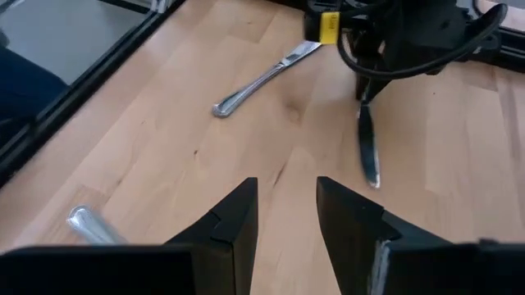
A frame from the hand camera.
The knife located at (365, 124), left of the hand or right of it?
Right
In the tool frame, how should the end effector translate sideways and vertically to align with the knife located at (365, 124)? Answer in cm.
Right: 11 cm; down: 3 cm
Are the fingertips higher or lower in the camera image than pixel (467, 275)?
Higher
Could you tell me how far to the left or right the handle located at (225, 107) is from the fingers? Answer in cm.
Left: 5 cm
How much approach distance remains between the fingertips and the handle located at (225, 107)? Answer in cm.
20 cm
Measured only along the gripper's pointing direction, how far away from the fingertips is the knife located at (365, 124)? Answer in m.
0.20 m
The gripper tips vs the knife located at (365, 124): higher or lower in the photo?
Lower
